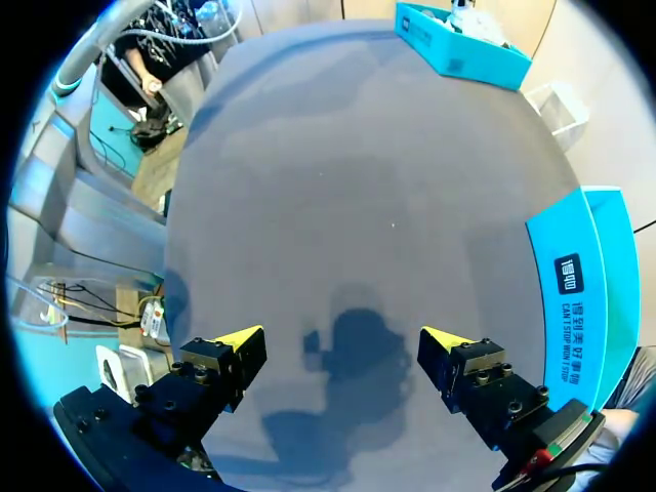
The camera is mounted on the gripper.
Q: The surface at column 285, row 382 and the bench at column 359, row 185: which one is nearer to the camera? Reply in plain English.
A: It looks like the surface at column 285, row 382 is nearer.
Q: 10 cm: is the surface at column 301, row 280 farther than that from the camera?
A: Yes.
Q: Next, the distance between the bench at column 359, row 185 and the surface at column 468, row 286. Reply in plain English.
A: Straight line: 21.3 cm.
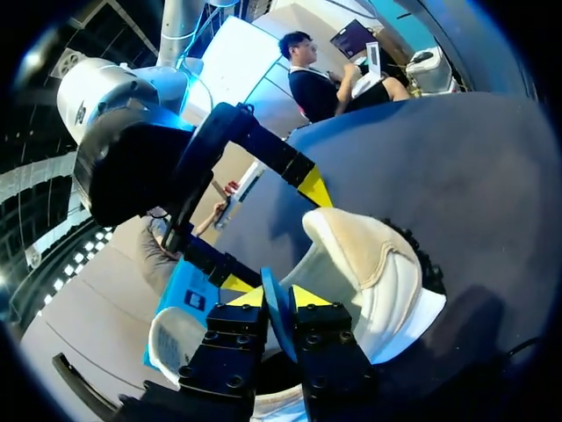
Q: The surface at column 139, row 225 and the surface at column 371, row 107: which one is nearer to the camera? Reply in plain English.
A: It looks like the surface at column 371, row 107 is nearer.
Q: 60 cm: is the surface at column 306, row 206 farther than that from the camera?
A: No.
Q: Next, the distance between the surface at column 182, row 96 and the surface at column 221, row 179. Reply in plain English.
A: Straight line: 199.2 cm.
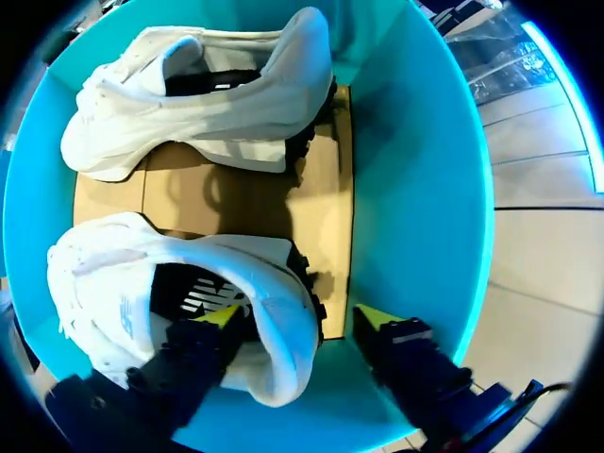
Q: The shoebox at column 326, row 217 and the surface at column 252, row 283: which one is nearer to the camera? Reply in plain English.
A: It looks like the surface at column 252, row 283 is nearer.
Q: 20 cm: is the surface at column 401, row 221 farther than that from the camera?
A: No.
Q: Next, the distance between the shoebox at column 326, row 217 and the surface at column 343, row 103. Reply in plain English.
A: Straight line: 12.7 cm.
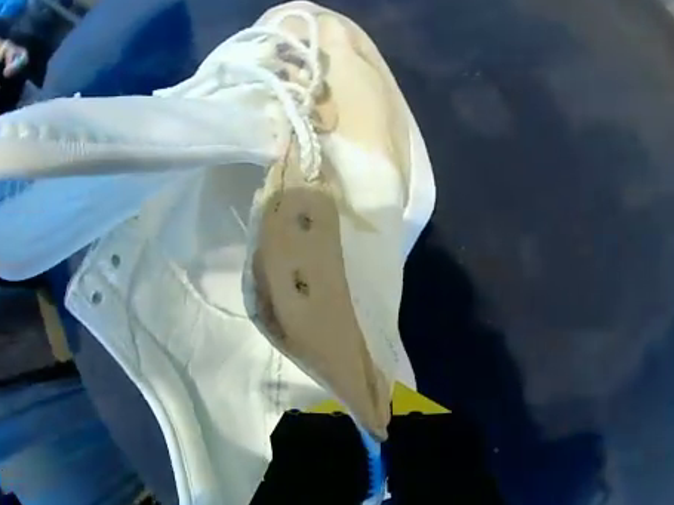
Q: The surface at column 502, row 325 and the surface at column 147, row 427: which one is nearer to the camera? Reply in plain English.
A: It looks like the surface at column 502, row 325 is nearer.
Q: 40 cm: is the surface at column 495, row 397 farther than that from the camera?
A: No.
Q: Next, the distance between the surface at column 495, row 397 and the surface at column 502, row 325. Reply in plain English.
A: Straight line: 5.7 cm.
